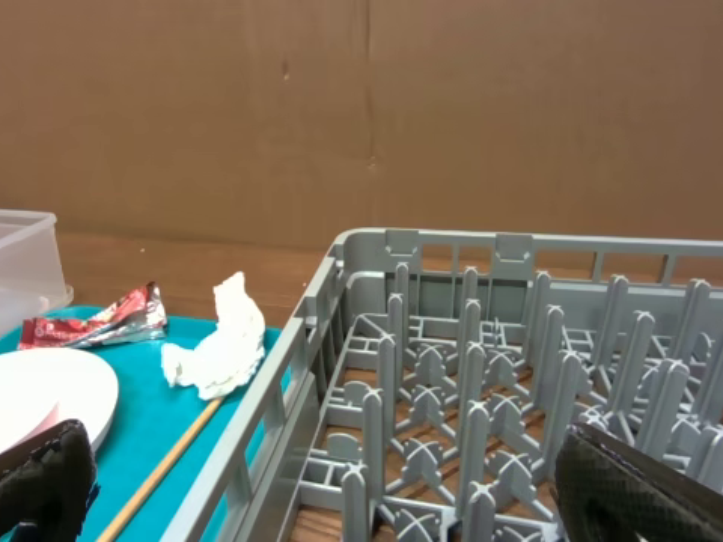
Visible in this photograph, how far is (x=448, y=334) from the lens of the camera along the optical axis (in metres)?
0.456

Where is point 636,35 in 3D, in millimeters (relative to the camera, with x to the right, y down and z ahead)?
(258, -222, 478)

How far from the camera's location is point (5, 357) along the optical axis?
15.56 inches

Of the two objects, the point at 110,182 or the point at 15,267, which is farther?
the point at 110,182

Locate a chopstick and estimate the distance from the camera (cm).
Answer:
(181, 444), 33.2 cm

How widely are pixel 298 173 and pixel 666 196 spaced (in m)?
0.410

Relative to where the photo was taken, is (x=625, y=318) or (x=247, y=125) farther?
(x=247, y=125)

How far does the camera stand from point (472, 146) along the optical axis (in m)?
0.557

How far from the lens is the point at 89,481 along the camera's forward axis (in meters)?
0.092

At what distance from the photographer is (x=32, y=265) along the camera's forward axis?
47.1cm

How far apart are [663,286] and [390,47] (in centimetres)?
35.3

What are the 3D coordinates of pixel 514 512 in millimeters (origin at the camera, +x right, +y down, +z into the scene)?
(87, 139, 288)

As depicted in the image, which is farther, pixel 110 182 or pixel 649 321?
pixel 110 182

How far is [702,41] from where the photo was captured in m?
0.470

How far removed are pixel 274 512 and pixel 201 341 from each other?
0.768 feet

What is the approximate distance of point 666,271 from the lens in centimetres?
40.8

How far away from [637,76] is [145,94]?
1.885 ft

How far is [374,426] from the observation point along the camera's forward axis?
0.257m
